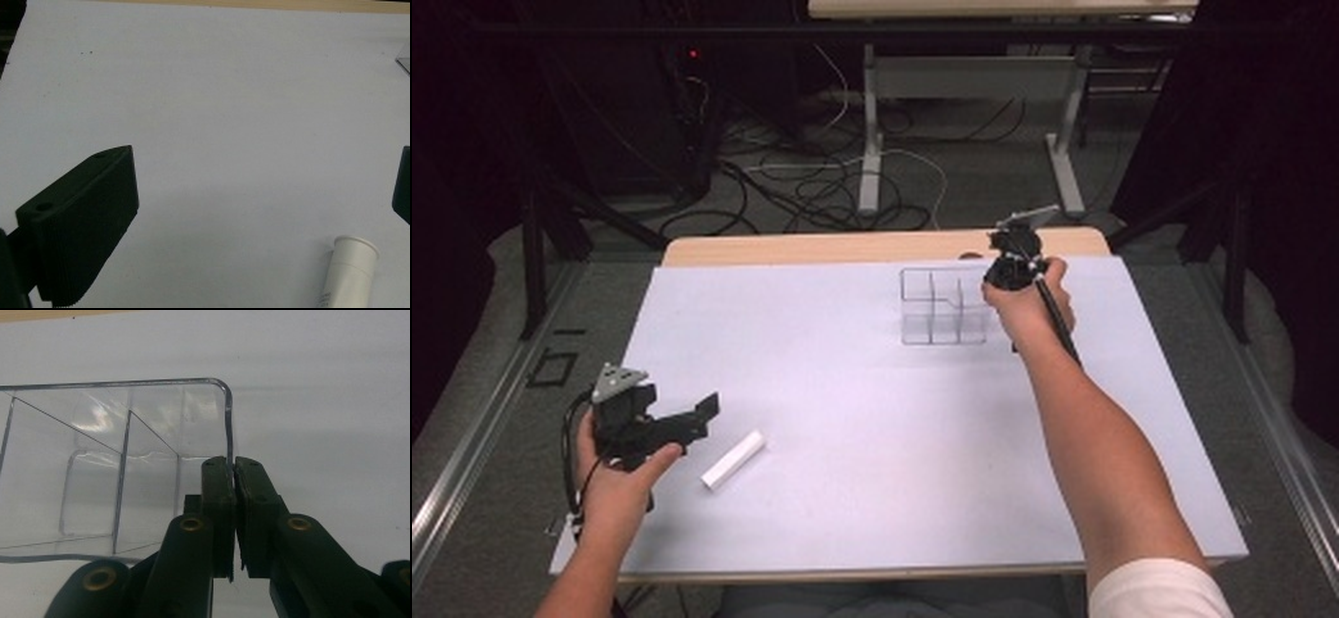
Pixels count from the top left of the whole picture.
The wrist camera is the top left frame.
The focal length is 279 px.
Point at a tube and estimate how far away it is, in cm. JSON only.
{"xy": [350, 270], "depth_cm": 15.4}
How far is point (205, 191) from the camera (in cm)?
19.5
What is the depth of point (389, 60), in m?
0.357
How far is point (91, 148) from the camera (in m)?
0.200
